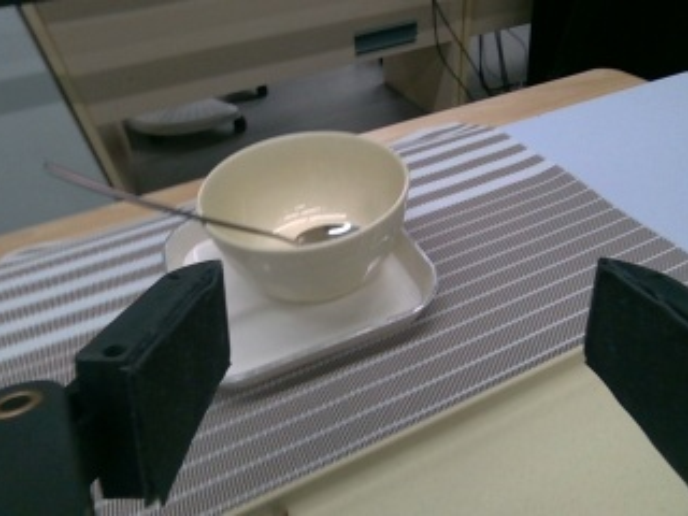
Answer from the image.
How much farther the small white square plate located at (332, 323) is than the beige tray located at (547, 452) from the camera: 7.0 centimetres.
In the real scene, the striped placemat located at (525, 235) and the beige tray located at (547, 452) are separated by 15.7 centimetres, point to point.
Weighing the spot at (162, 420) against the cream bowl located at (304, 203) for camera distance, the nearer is the spot at (162, 420).
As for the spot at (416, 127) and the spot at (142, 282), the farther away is the spot at (416, 127).
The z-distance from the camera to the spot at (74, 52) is 114.9 centimetres.
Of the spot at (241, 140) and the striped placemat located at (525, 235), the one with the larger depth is the spot at (241, 140).
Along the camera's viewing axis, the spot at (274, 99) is 204.3 centimetres out.
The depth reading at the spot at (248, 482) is 21.1 centimetres.
